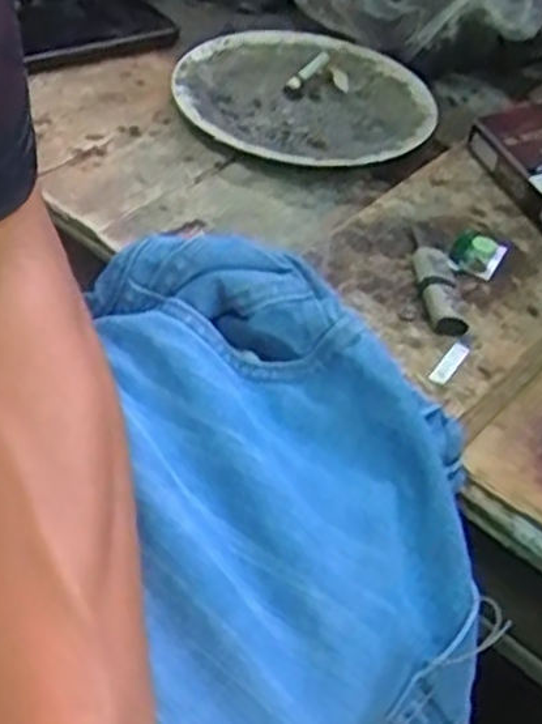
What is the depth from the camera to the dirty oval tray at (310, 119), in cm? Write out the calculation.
Edges: (170, 80), (438, 119)
Real size across the line of sight ≈ 18.4 cm
Size in the image = √((438 − 170)² + (119 − 80)²) = 271 px
Focal length ≈ 910 px
Depth = focal length × real size / size in the image = 910 × 18.4 / 271 = 61.8 cm
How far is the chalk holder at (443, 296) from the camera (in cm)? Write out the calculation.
Edges: (427, 246), (452, 336)
Real size across the line of sight ≈ 4.9 cm
Size in the image = √((452 − 427)² + (336 − 246)²) = 93 px
Depth = focal length × real size / size in the image = 910 × 4.9 / 93 = 47.9 cm
